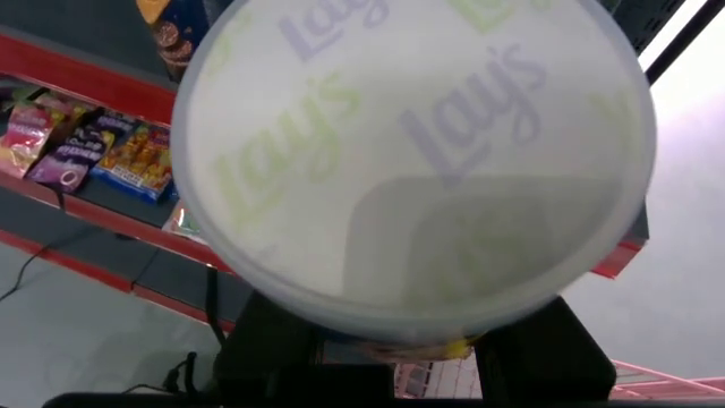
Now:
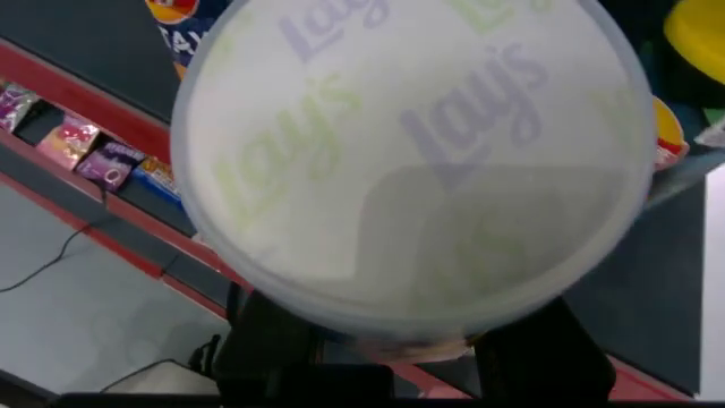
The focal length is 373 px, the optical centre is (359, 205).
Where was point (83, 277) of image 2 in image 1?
[44, 304]
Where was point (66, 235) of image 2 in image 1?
[21, 262]
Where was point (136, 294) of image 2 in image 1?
[106, 312]
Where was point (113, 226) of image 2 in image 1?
[74, 245]
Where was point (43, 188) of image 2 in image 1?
out of view
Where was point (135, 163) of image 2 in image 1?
[92, 163]
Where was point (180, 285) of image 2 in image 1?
[154, 294]
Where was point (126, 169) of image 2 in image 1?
[83, 169]
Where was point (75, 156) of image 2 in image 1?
[24, 164]
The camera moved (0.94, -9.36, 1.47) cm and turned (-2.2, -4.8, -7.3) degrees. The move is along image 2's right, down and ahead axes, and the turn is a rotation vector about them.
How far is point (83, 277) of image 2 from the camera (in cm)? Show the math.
Same point in image 1: (44, 304)
Lens distortion: small
Corrected for the turn = (44, 304) rotated by (2.2, 4.8, 7.3) degrees = (88, 247)
Disparity in y = 247 - 277 = -30 px
Pixels from centre = 247 - 205 = 42 px
Depth = (focal length × move down - pixels from centre × move ahead) / disparity = (373 × (-9.36) - 42 × 1.47) / (-30) = (-3491.28 - 61.74) / (-30) = -3553.02 / (-30) = 118.4 cm
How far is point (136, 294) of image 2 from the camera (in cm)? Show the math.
Same point in image 1: (106, 312)
Lens distortion: small
Corrected for the turn = (106, 312) rotated by (2.2, 4.8, 7.3) degrees = (141, 263)
Disparity in y = 263 - 294 = -31 px
Pixels from centre = 263 - 205 = 58 px
Depth = (focal length × move down - pixels from centre × move ahead) / disparity = (373 × (-9.36) - 58 × 1.47) / (-31) = (-3491.28 - 85.26) / (-31) = -3576.54 / (-31) = 115.4 cm
